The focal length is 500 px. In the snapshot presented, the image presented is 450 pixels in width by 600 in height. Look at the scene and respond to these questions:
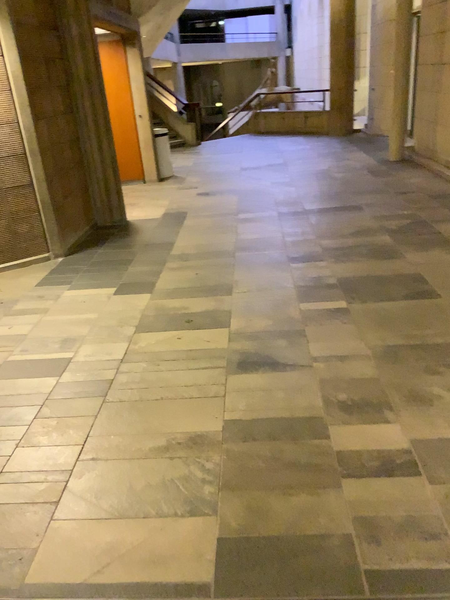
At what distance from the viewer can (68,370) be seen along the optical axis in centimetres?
275

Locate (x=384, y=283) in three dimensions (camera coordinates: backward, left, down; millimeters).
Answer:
(-3486, -1121, -69)

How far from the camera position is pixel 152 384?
8.39ft

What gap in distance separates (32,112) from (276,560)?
3.95 m

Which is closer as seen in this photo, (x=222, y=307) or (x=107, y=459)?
(x=107, y=459)

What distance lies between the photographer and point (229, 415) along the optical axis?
7.47ft

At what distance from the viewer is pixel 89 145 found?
4.97 metres

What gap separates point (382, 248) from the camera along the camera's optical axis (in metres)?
4.14

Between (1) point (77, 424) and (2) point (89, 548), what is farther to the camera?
(1) point (77, 424)

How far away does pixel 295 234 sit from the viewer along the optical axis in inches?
184

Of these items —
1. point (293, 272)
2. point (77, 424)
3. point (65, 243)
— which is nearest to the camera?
point (77, 424)

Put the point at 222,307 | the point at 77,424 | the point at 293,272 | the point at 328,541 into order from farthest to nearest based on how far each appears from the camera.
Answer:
the point at 293,272
the point at 222,307
the point at 77,424
the point at 328,541

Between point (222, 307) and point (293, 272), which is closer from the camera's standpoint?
point (222, 307)

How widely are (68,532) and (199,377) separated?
1025 mm

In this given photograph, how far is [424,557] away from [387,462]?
1.37 ft

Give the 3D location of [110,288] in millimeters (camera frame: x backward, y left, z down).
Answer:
(-3824, 873, -39)

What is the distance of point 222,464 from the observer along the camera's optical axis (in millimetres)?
1986

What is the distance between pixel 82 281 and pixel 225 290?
4.01ft

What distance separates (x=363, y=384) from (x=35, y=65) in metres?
3.75

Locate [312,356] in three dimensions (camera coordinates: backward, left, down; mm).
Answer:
(-2678, -471, 337)

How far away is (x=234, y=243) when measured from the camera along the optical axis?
4578 mm

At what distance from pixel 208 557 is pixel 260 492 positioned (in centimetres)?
32

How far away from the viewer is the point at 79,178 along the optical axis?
16.3 feet
